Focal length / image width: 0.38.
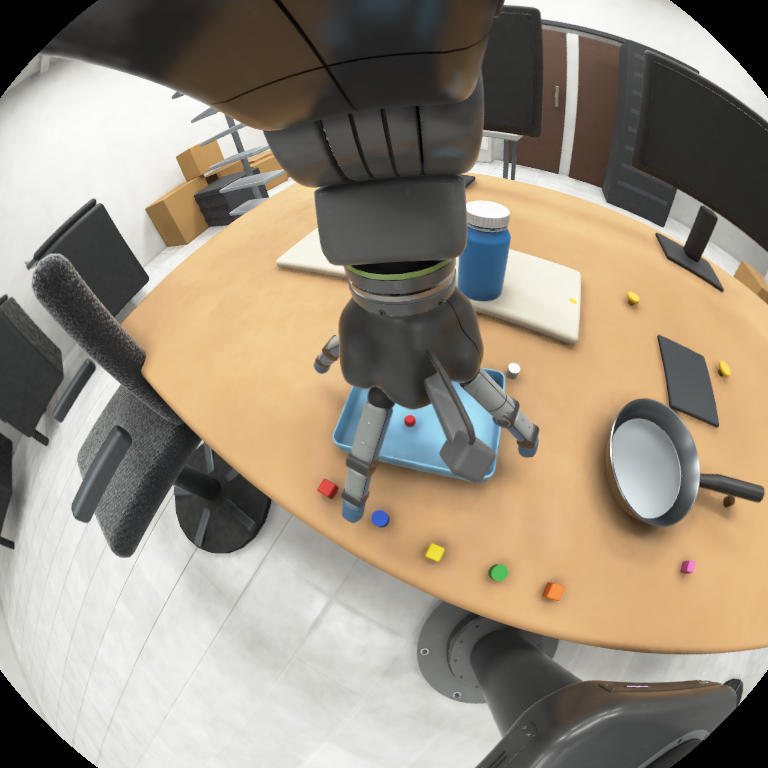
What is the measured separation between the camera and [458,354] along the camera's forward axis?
16.6 cm

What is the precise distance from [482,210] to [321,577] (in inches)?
43.26

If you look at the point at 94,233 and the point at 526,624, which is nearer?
the point at 526,624

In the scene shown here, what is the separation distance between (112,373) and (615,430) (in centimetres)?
81.0

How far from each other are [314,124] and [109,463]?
0.669m

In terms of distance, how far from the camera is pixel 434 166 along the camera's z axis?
0.270 ft

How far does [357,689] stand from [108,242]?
3.316 meters

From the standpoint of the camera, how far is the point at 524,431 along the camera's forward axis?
0.201 metres

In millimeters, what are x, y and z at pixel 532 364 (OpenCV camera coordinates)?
(183, -24, 323)

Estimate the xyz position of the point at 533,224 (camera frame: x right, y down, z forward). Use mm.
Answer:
(335, -357, 518)

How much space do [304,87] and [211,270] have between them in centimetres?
73.5

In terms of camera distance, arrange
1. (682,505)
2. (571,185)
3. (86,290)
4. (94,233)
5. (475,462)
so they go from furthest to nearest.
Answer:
(571,185), (94,233), (86,290), (682,505), (475,462)

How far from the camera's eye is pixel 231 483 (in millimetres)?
1025

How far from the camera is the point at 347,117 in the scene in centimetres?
6.0

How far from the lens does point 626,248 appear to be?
45.4 centimetres

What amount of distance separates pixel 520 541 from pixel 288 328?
0.407 m

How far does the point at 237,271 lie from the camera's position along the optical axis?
0.557 meters

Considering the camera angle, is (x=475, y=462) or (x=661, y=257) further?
(x=661, y=257)

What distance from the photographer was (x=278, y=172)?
4.625 ft

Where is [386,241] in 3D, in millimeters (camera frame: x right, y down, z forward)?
(1, -58, 107)

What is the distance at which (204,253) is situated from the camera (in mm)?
678

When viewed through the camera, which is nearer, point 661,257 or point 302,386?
point 302,386

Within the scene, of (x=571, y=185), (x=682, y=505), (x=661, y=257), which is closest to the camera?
(x=682, y=505)
